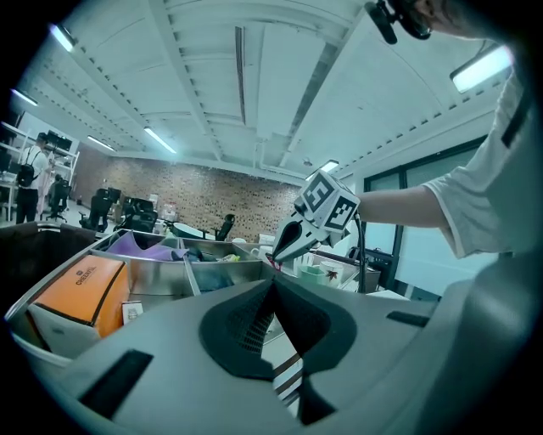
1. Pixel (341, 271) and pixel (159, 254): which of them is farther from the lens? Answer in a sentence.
It's pixel (341, 271).
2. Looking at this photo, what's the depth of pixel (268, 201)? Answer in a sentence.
It's 12.3 ft away.
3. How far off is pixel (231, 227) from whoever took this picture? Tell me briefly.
Around 8.4 ft.
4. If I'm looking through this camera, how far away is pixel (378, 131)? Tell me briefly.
4.9 ft.
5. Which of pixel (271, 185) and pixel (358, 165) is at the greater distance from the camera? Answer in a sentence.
Pixel (271, 185) lies farther out.
